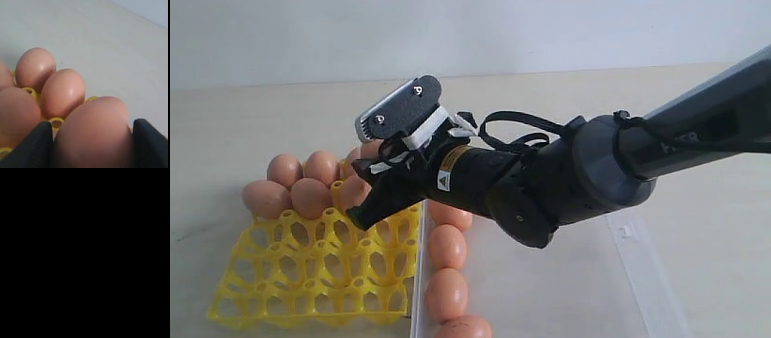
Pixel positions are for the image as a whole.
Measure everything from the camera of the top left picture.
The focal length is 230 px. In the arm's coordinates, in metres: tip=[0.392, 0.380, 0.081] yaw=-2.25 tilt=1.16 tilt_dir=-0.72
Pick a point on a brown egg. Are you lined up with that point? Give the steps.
Brown egg: pixel (92, 150)
Spot straight below the gripper: (92, 138)
Offset right in the picture ≈ -0.002 m
Offset up in the picture ≈ -0.016 m
Picture right, in the arm's axes = (cos(yaw), sin(yaw)) = (cos(-2.25), sin(-2.25)) = (-0.628, -0.778)
Picture up, in the arm's axes = (-sin(yaw), cos(yaw)) = (0.778, -0.628)
Move = offset right * picture right + offset up * picture up = -0.002 * (-0.628, -0.778) + (-0.016) * (0.778, -0.628) = (-0.011, 0.012) m
Target = tip + move = (0.392, 0.380) + (-0.011, 0.012) = (0.381, 0.392) m
Length of the move = sqrt((-0.011)^2 + 0.012^2) = 0.016 m
Lined up (within 0.02 m)? 0.016 < 0.02, so yes
